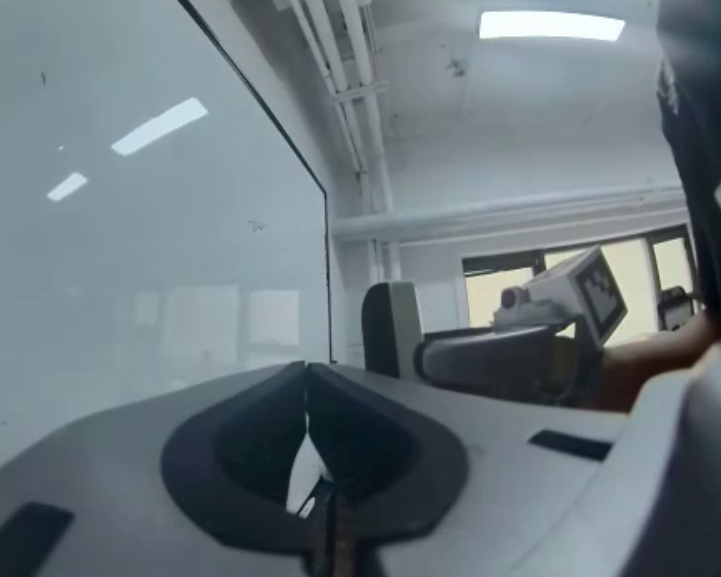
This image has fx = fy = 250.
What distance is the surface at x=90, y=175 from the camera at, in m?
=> Its depth is about 0.113 meters.
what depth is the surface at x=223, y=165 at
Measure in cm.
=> About 28.5 centimeters from the camera.
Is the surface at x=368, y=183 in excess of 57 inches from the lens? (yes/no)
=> Yes.
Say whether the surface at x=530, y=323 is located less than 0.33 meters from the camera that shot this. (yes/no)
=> Yes.
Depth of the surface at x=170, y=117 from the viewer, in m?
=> 0.182 meters, roughly.
